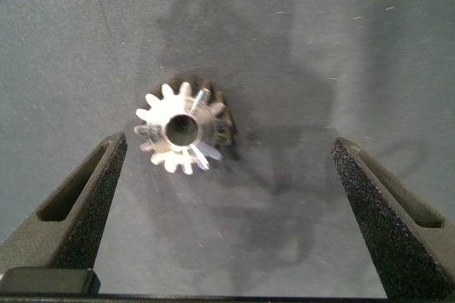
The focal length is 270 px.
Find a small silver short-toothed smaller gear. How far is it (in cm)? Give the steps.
Pixel: (183, 129)
Edges: (163, 162), (204, 88)
Size in pixels = sqrt((204 - 163)^2 + (162 - 88)^2) = 85 px
True size ≈ 3.9 cm
Depth = focal length * true size / size in pixels = 270 * 3.9 / 85 = 12.4 cm
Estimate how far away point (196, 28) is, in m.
0.130
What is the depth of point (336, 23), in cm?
12.8
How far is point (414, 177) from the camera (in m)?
0.156
